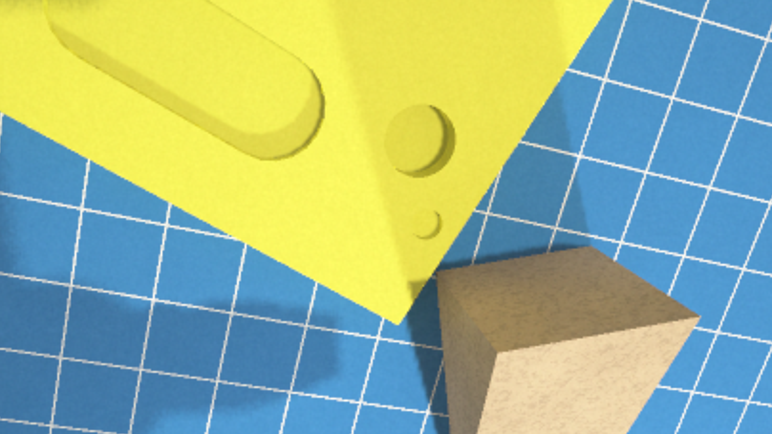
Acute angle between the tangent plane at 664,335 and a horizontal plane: 34 deg
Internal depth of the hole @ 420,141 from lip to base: 0.4 inches
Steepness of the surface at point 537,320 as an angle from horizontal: 90 deg
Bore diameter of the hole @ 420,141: 0.9 inches
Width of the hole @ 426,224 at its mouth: 0.4 inches
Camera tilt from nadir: 18 deg
